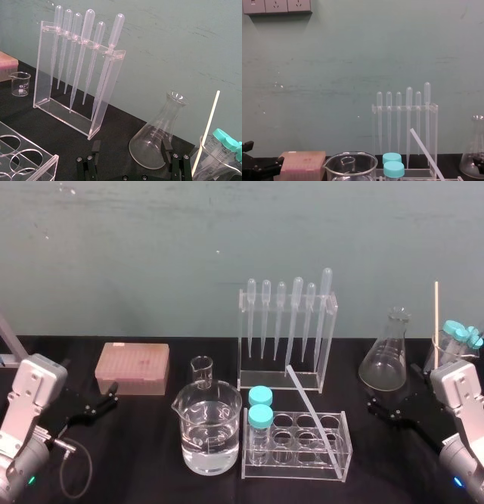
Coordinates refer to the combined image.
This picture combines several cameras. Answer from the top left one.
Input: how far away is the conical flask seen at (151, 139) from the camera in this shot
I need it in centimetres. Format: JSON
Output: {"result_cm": 27.6}
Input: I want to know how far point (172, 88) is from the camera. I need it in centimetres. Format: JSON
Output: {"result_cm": 62.8}
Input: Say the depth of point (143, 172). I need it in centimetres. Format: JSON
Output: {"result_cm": 28.2}
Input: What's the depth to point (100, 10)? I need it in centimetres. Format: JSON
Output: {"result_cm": 64.1}
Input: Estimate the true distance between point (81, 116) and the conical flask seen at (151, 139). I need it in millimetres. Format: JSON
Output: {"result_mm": 174}
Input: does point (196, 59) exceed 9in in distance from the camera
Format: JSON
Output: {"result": true}
